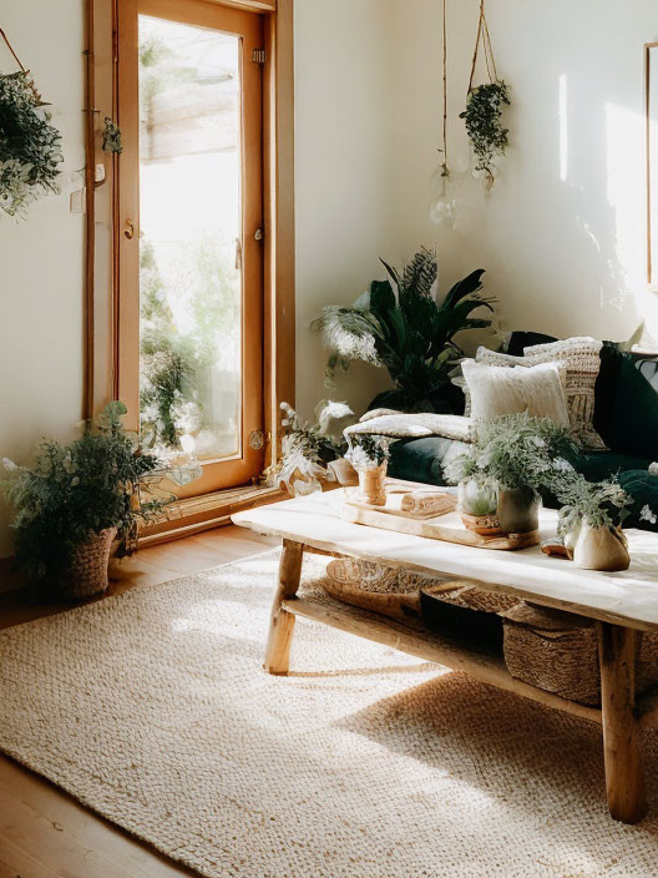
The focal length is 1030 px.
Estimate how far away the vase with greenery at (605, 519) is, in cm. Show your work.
Edges: (558, 522), (655, 522)
Actual size ≈ 23.6 cm
Apparent size = 655 − 558 = 97 px
Distance = focal length × actual size ÷ apparent size = 1030 × 23.6 ÷ 97 = 250.6 cm
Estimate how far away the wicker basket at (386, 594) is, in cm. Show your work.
Edges: (325, 570), (420, 601)
Actual size ≈ 29.1 cm
Apparent size = √((420 − 325)² + (601 − 570)²) = 100 px
Distance = focal length × actual size ÷ apparent size = 1030 × 29.1 ÷ 100 = 299.7 cm
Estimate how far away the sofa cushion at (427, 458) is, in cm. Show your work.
Edges: (391, 446), (454, 458)
Actual size ≈ 26.3 cm
Apparent size = √((454 − 391)² + (458 − 446)²) = 64 px
Distance = focal length × actual size ÷ apparent size = 1030 × 26.3 ÷ 64 = 423.3 cm
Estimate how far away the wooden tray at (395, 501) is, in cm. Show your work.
Edges: (345, 497), (457, 503)
Actual size ≈ 33.3 cm
Apparent size = √((457 − 345)² + (503 − 497)²) = 112 px
Distance = focal length × actual size ÷ apparent size = 1030 × 33.3 ÷ 112 = 306.2 cm
